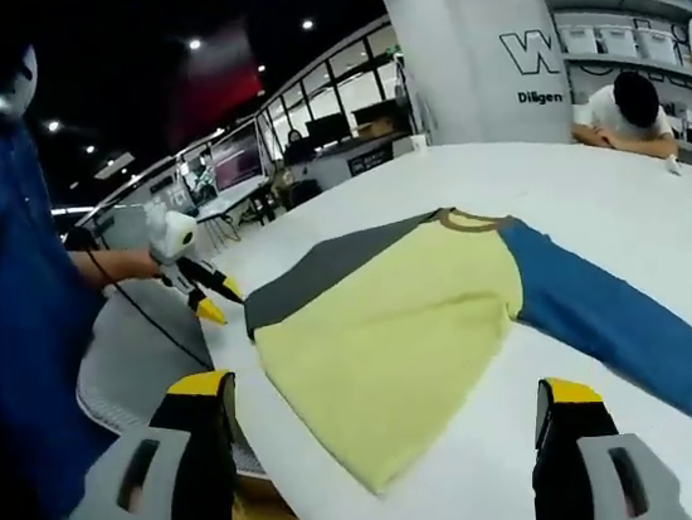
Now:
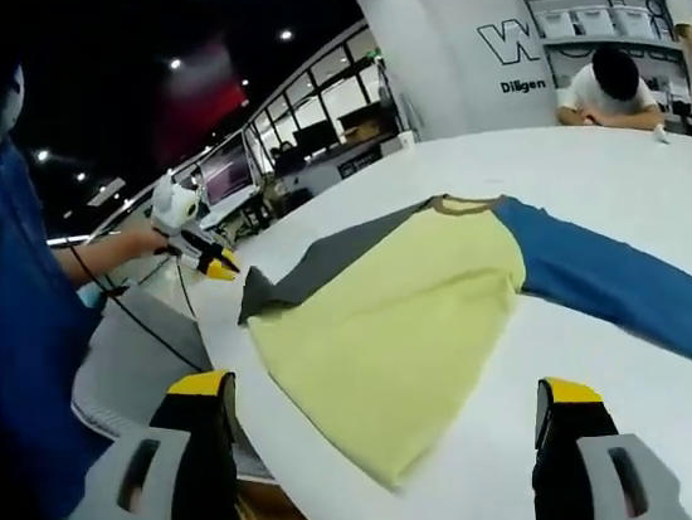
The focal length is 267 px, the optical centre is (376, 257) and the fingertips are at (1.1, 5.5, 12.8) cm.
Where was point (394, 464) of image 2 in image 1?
[382, 472]
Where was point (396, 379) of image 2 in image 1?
[389, 392]
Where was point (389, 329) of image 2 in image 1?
[385, 342]
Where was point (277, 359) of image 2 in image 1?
[276, 362]
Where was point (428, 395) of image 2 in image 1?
[418, 411]
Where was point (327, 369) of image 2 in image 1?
[324, 376]
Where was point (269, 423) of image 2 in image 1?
[266, 423]
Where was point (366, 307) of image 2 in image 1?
[365, 318]
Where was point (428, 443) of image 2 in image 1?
[414, 456]
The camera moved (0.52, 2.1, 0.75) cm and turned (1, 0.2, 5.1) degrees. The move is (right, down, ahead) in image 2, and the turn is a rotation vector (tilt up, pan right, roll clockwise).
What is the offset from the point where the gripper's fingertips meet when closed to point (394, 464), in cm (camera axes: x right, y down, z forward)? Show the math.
Match in image 1: (382, 472)
Lens distortion: too large to triangulate
Depth by eye ≈ 14.0 cm
Right of the camera ≈ 1.2 cm
Down from the camera ≈ 14.0 cm
From the fingertips = (right, down, depth) − fingertips = (1.2, 14.0, 14.0) − (1.1, 5.5, 12.8) = (0.1, 8.5, 1.2) cm
If I closed now, would that point be between the fingertips? no
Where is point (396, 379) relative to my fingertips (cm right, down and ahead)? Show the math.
Match in image 1: (389, 392)
Lens distortion: too large to triangulate
Depth by eye ≈ 20.7 cm
Right of the camera ≈ 1.7 cm
Down from the camera ≈ 10.2 cm
From the fingertips = (right, down, depth) − fingertips = (1.7, 10.2, 20.7) − (1.1, 5.5, 12.8) = (0.6, 4.7, 7.9) cm
If I closed now, would that point be between the fingertips? no
